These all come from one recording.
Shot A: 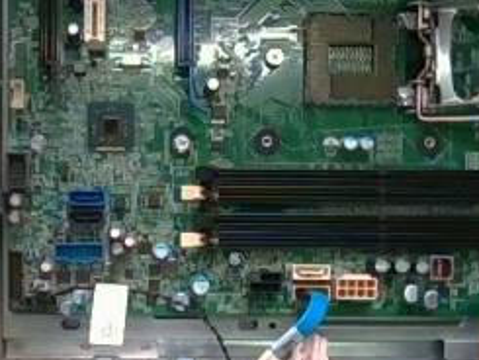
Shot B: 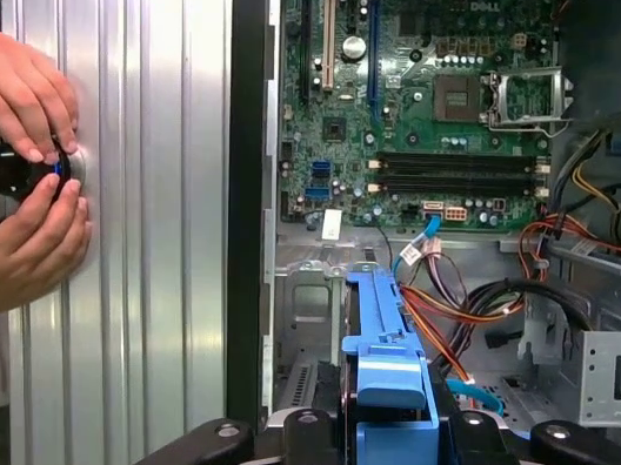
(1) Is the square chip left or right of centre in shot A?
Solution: right
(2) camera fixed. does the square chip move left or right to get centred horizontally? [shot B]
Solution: left
